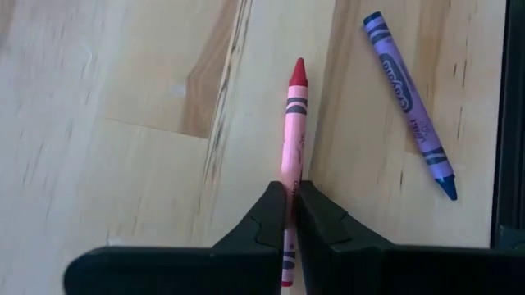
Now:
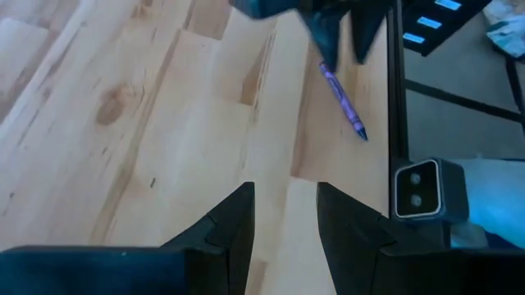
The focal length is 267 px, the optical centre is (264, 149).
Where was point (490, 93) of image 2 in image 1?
out of view
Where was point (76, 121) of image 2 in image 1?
out of view
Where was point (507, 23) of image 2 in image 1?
out of view
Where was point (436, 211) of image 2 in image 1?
out of view
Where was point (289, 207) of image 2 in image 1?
out of view
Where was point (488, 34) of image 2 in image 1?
out of view
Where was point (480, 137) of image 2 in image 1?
out of view
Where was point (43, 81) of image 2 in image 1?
out of view
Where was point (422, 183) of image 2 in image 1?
moved
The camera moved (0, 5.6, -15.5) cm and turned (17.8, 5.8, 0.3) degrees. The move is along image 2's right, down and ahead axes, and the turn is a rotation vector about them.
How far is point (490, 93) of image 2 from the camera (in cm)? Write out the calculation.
Match in image 1: out of view, so can't triangulate
Estimated depth: about 151.1 cm
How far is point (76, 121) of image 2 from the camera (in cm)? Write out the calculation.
Match in image 1: out of view, so can't triangulate
Estimated depth: about 20.4 cm
